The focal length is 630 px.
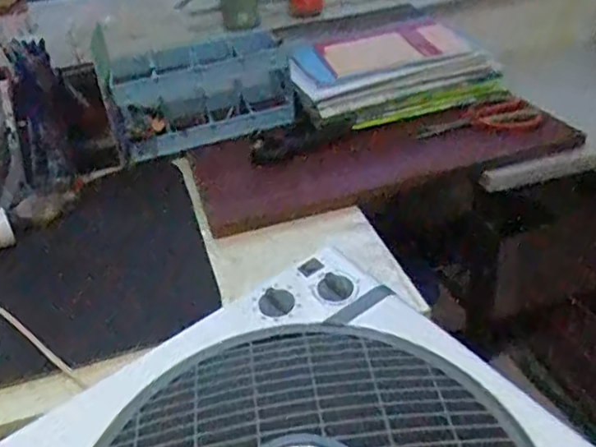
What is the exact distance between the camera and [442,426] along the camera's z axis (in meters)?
0.45

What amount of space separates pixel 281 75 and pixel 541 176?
0.42m

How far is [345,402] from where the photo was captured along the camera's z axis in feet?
1.51

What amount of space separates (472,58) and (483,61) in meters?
0.02

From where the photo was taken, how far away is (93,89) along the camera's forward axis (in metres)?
0.90

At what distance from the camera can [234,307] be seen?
1.876 ft

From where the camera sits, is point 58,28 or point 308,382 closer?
point 308,382

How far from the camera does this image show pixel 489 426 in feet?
1.47

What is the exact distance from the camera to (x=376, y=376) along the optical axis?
480 mm

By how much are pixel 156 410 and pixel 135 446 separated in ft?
0.10

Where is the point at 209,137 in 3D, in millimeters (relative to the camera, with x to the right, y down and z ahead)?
(-142, -138, 1003)

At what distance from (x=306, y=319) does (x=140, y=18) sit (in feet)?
2.35

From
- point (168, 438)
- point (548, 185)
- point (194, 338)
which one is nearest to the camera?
point (168, 438)

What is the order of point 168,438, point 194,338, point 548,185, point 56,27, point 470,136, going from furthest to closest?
point 56,27 → point 470,136 → point 548,185 → point 194,338 → point 168,438

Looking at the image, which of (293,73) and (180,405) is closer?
(180,405)

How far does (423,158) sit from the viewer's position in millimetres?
989

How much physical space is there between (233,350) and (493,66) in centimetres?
72.4

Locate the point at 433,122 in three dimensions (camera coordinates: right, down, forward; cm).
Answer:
(20.4, -15.3, 94.3)

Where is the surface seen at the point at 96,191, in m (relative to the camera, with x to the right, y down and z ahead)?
(-0.300, -0.047, 0.933)

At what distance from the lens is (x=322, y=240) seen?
723 millimetres

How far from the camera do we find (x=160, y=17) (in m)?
1.10

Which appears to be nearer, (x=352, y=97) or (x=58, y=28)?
(x=352, y=97)

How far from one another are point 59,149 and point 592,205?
2.394 ft
